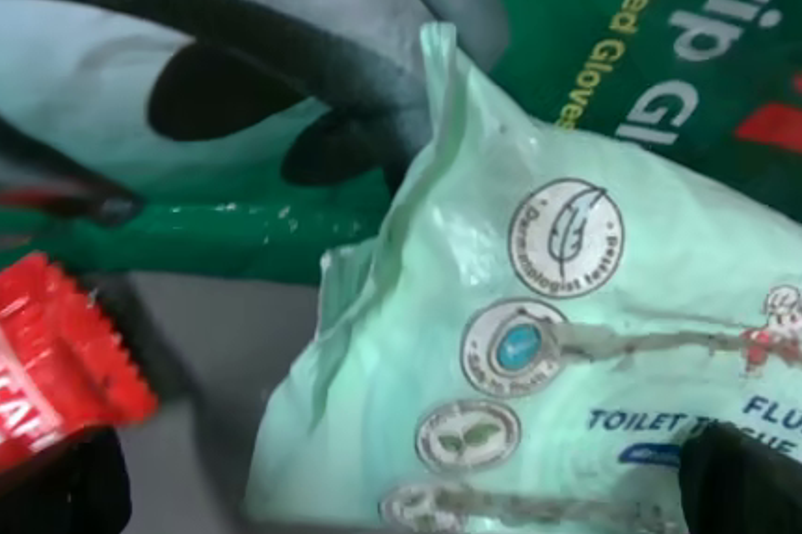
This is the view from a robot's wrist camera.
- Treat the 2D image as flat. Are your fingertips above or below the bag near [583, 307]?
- In the 2D image, the fingertips are below the bag near [583, 307].
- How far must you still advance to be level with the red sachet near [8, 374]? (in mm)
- That'd be 6 mm.
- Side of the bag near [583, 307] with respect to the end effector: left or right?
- Right!
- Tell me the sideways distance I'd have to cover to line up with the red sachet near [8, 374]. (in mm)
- Roughly 64 mm to the left.
